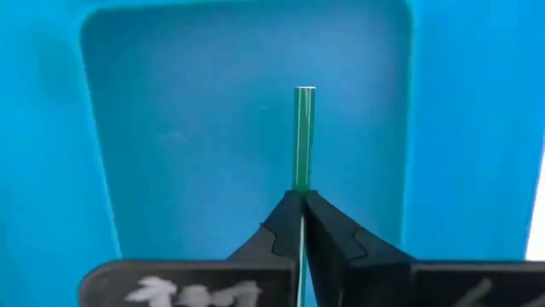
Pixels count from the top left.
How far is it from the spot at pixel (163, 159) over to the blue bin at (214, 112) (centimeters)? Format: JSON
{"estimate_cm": 4}
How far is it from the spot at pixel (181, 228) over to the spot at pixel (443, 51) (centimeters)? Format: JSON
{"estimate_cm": 16}
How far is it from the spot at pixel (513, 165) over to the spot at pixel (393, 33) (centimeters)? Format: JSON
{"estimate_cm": 9}
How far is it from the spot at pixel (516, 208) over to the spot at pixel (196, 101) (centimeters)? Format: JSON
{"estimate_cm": 18}
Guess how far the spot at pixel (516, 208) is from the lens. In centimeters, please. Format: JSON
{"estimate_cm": 15}
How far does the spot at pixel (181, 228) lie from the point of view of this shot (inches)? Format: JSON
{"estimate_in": 6}
